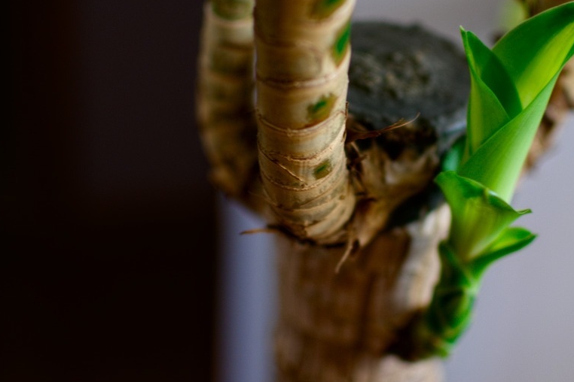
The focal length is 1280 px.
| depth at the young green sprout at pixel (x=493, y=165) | 35.9 centimetres |
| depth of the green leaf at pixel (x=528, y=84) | 35.5 centimetres |
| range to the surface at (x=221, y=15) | 40.1 centimetres |
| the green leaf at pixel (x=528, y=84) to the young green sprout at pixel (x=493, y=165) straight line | 2.5 centimetres |
